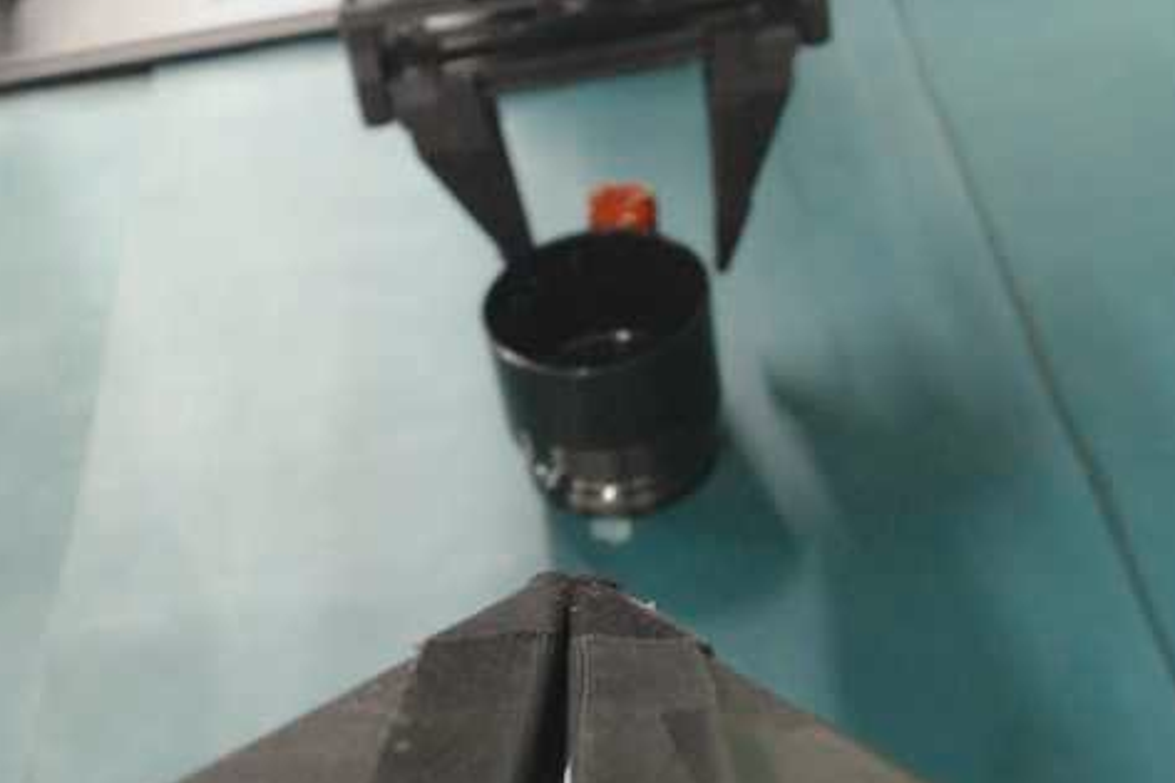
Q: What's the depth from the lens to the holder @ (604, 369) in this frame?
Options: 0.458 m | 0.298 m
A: 0.458 m
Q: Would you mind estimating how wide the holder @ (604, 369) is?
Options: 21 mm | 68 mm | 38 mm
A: 68 mm
